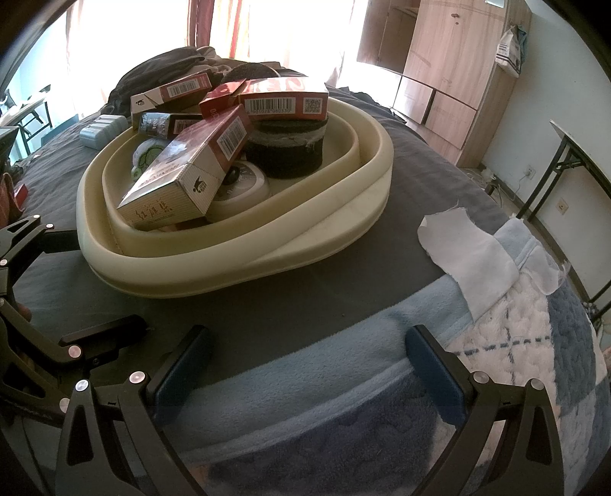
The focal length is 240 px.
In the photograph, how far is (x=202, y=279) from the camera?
91 mm

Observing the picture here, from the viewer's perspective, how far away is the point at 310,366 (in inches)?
4.12

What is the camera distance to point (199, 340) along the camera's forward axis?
9.5cm

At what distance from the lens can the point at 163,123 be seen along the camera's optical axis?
0.126 m

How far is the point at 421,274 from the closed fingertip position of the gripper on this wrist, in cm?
8.1

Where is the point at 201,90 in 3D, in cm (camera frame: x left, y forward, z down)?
(9.7, 15.7, -15.9)

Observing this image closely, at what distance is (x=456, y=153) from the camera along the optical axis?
4.081ft

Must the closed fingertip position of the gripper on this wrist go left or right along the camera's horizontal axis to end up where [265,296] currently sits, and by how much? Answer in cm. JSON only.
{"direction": "left", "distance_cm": 2.4}

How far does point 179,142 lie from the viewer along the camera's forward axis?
112 mm

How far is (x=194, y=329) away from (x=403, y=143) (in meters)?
0.294

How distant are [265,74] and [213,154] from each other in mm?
125

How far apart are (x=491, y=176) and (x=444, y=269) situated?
5.875 ft

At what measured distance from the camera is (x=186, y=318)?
0.114 meters

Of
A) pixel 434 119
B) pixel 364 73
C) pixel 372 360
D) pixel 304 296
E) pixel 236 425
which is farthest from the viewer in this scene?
pixel 364 73

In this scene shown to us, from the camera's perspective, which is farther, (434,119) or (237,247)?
(434,119)

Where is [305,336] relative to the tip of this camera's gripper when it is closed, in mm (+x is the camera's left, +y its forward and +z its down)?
(2, -13, 0)

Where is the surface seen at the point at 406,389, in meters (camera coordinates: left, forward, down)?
(-0.049, 0.098, 0.062)

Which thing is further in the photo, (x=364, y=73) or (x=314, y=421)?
(x=364, y=73)

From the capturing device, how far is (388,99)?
1542 mm

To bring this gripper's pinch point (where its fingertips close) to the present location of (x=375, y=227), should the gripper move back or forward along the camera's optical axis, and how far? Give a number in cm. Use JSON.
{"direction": "forward", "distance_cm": 3.6}

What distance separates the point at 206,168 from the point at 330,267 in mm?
89

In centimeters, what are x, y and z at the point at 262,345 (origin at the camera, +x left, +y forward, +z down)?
(2.2, 11.1, 4.0)

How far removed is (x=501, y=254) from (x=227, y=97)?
0.778 feet

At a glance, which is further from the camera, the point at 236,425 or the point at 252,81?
the point at 252,81

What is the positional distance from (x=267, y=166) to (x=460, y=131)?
5.347 feet

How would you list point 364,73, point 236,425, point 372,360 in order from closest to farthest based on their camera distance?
point 236,425 → point 372,360 → point 364,73

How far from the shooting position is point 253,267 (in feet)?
0.330
